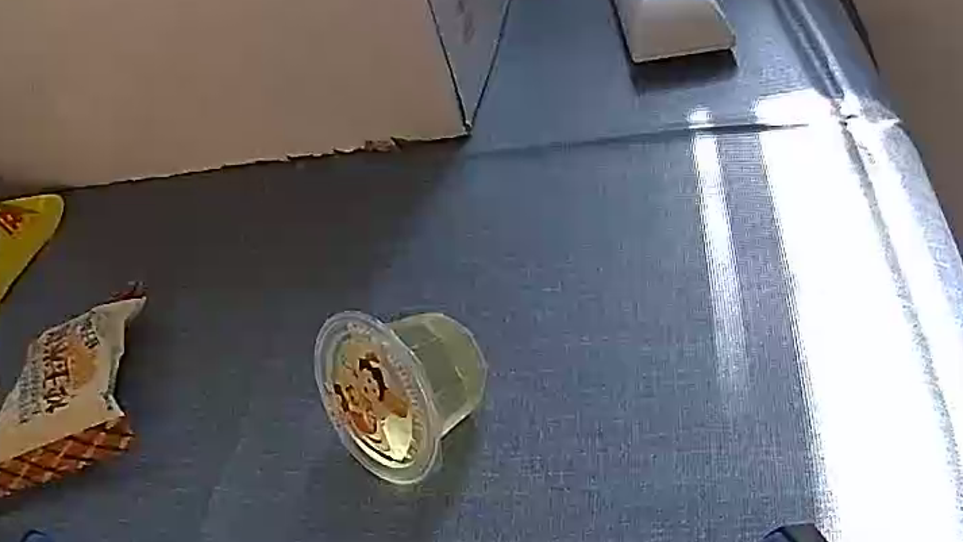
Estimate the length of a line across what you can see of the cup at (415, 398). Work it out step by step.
Actual size ≈ 4.4 cm
Edge pixels: (320, 398), (481, 398)
Size in pixels = 481 - 320 = 161 px
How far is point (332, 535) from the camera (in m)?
0.216
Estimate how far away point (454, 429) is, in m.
0.230
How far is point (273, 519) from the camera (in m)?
0.224
